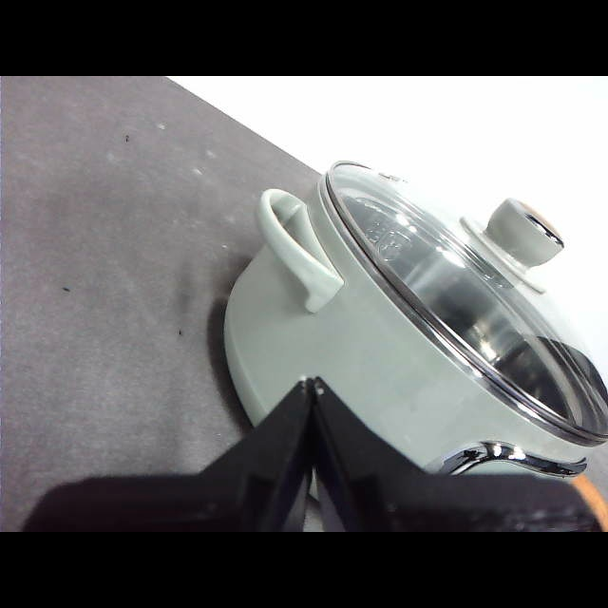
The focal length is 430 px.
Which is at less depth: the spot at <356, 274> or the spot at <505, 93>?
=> The spot at <356, 274>.
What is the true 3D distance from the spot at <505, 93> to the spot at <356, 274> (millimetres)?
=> 701 millimeters.
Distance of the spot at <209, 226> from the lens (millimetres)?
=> 416 millimeters.
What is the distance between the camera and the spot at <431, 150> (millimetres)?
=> 797 millimeters.
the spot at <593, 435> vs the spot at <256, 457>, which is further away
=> The spot at <593, 435>.
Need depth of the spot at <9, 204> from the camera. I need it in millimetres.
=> 284 millimeters.
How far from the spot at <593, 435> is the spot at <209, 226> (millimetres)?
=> 342 millimeters.
